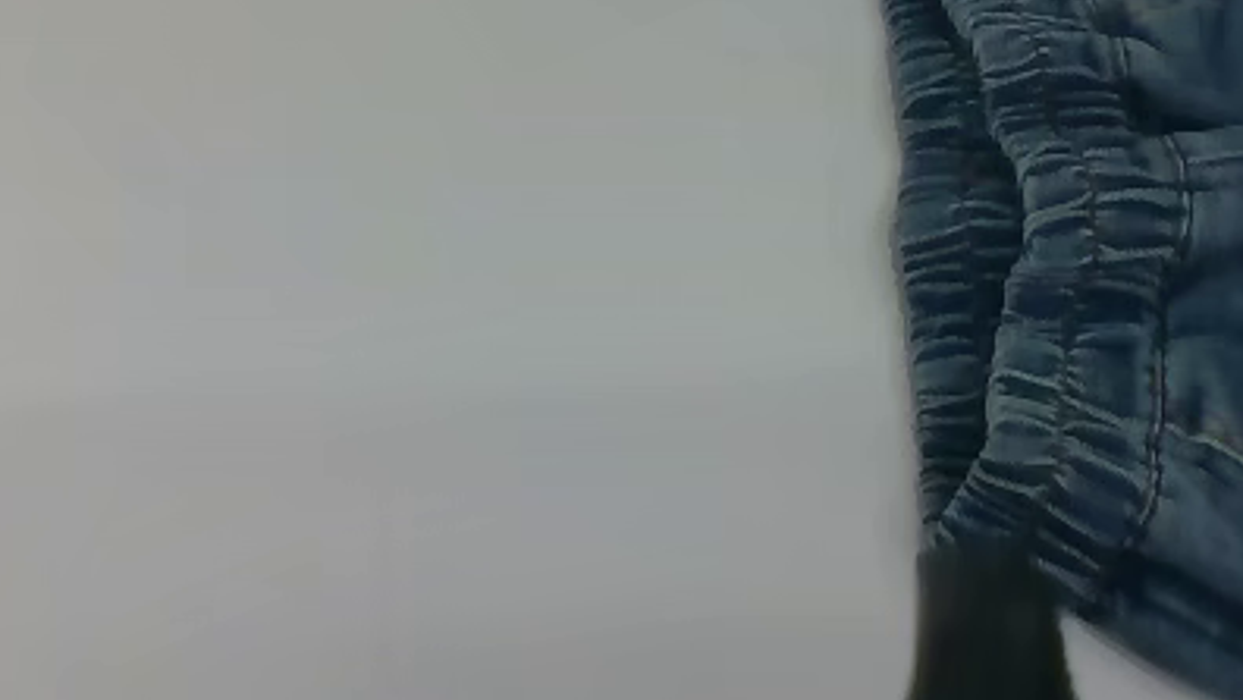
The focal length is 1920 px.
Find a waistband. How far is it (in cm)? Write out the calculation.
Pixel: (1037, 268)
Edge pixels: (898, 250), (1186, 230)
Apparent span = √((1186 − 898)² + (250 − 230)²) = 289 px
Real span ≈ 7.5 cm
Distance from the camera = focal length × real span ÷ apparent span = 1920 × 7.5 ÷ 289 = 49.8 cm
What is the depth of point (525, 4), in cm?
57.0
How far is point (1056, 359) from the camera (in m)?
0.480
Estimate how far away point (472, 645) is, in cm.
45.4
